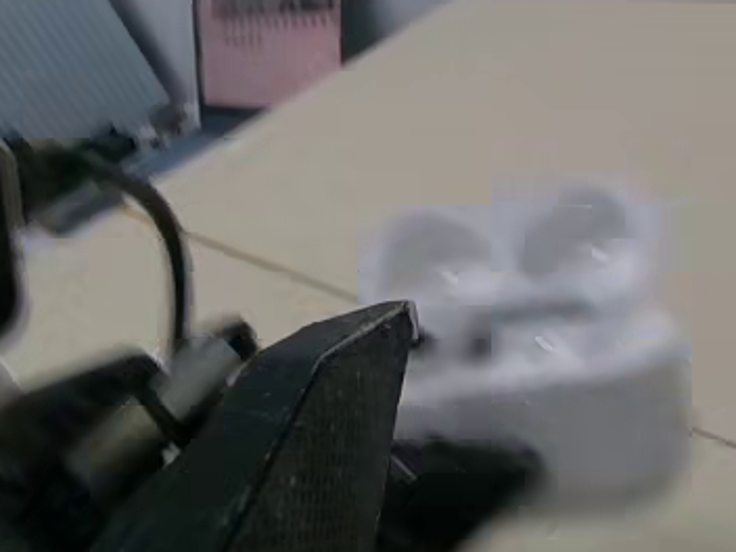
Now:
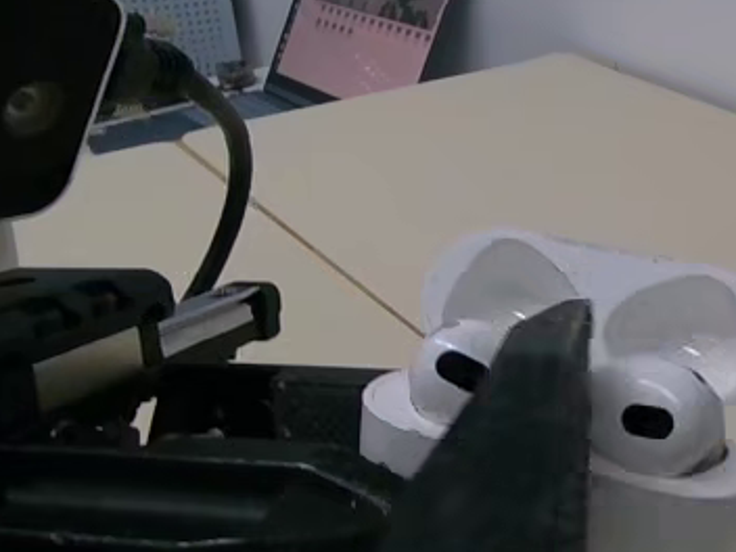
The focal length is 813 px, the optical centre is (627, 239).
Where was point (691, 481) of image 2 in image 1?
moved
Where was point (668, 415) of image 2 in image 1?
moved
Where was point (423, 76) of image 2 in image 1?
[343, 56]
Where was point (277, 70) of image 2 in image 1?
[204, 101]
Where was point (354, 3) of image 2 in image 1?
[252, 8]
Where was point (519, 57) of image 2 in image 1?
[429, 8]
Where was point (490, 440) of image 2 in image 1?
on the gripper
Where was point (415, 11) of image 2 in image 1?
out of view
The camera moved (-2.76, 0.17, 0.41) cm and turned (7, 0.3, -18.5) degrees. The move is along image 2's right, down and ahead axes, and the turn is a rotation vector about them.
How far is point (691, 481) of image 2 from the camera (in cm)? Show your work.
Match in image 1: it moved, so can't triangulate
Estimated depth ≈ 9.6 cm
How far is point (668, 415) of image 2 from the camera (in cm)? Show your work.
Match in image 1: it moved, so can't triangulate
Estimated depth ≈ 9.5 cm
